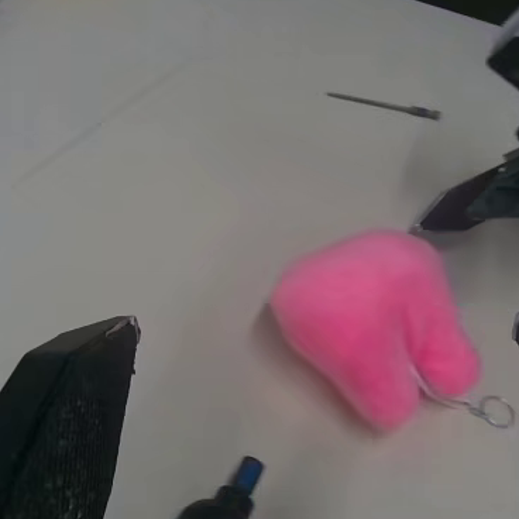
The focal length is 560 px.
Prompt: Width across the plush toy near (364, 308), please.
Response: 7.6 centimeters

Prompt: Tell me which of the plush toy near (364, 308) and the screwdriver is more distant from the lens.
Response: The screwdriver

Prompt: How far from the plush toy near (364, 308) is the screwdriver near (420, 112)?
Response: 28.6 centimeters

